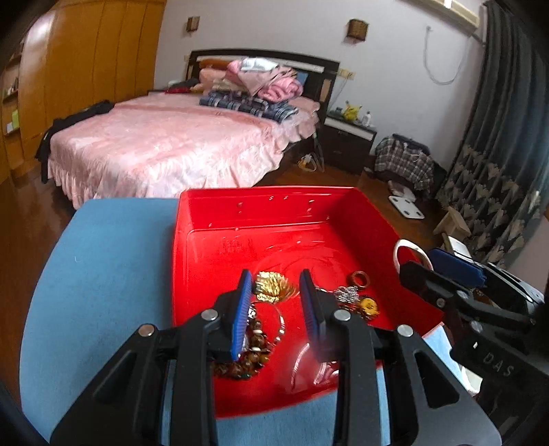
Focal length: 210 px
From the look of it, the spot at pixel column 319, row 62 is 1.7 meters from the camera.
Subtracting the depth of the spot at pixel column 307, row 262 from that of the spot at pixel column 379, row 116 gives 1.5 meters.
The spot at pixel column 236, row 50 sits 1.8 meters from the camera.
The spot at pixel column 444, row 138 appears at a camera distance of 1.6 meters.
Given the spot at pixel column 235, row 330 and the spot at pixel column 228, row 389, the farther one from the lens is the spot at pixel column 228, row 389.
The spot at pixel column 307, row 262 lies at a distance from the spot at pixel column 235, row 330 of about 0.2 meters.
